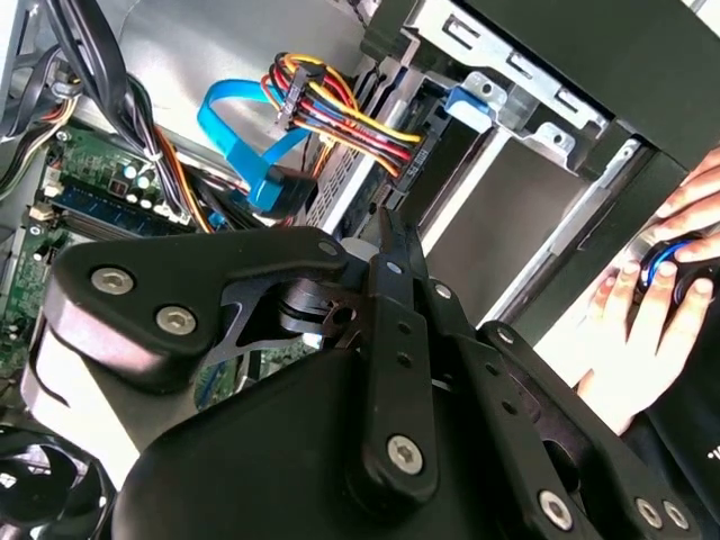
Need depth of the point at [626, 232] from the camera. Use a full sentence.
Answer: The estimated depth of the point at [626, 232] from the camera is 173 millimetres.
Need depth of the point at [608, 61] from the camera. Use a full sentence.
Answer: The estimated depth of the point at [608, 61] from the camera is 141 millimetres.
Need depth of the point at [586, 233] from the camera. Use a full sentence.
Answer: The estimated depth of the point at [586, 233] from the camera is 173 millimetres.
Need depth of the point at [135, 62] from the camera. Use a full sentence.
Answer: The estimated depth of the point at [135, 62] from the camera is 276 millimetres.
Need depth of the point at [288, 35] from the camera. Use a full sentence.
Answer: The estimated depth of the point at [288, 35] from the camera is 279 millimetres.
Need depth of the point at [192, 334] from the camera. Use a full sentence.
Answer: The estimated depth of the point at [192, 334] from the camera is 72 millimetres.
